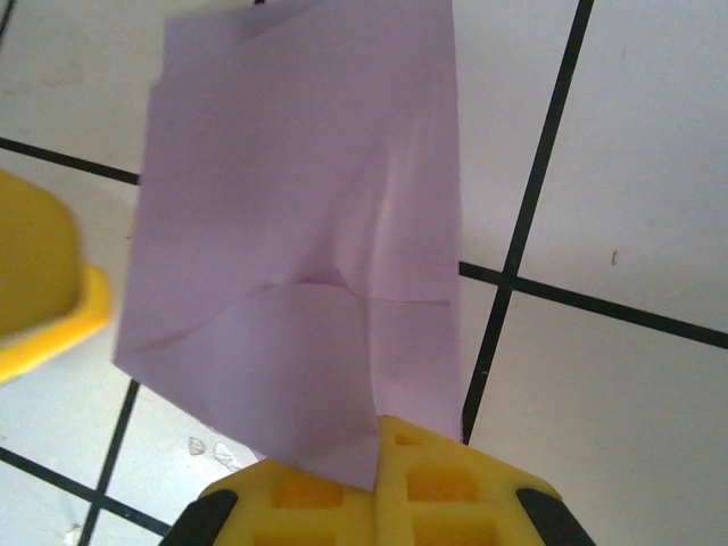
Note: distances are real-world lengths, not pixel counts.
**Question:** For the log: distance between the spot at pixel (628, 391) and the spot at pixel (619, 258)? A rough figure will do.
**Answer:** Roughly 0.03 metres.

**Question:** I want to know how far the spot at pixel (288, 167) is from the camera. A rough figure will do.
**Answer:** Roughly 0.14 metres.

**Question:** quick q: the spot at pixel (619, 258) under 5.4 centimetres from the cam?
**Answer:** No.

